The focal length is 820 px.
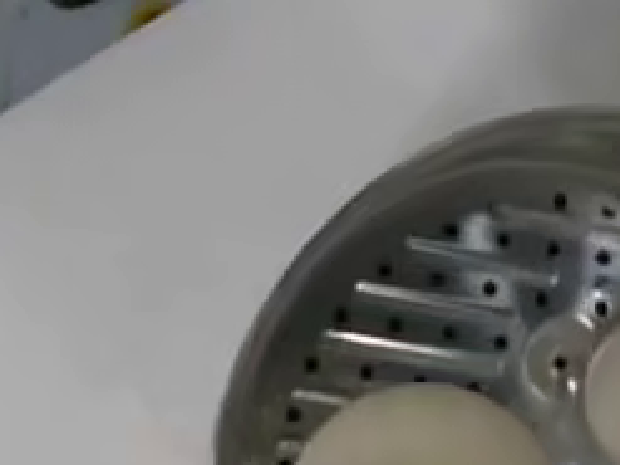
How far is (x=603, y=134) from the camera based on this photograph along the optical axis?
1.039 feet

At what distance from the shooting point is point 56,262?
1.657 ft

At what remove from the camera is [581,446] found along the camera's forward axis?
1.186 ft

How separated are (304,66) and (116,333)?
0.201 meters

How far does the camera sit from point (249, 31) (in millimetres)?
534

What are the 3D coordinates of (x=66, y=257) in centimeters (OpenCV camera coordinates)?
(-14.4, 1.6, 50.6)

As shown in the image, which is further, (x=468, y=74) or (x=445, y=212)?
(x=468, y=74)

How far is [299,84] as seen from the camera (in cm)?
53.1

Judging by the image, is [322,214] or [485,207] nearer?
[485,207]

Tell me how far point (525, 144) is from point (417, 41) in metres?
0.224

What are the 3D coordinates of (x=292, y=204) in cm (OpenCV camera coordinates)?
(-1.0, -1.6, 52.0)

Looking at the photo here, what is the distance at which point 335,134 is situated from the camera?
52.8 centimetres

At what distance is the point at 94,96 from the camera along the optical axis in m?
0.521

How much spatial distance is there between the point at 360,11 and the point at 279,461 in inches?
12.01

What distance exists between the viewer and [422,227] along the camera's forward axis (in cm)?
36.9

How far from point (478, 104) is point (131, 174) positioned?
0.222 meters

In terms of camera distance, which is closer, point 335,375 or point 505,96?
point 335,375

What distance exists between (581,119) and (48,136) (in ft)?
1.088

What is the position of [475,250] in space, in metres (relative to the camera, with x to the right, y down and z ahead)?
(0.076, 0.008, 0.370)

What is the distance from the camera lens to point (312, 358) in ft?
1.181

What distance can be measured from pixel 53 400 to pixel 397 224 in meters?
0.251
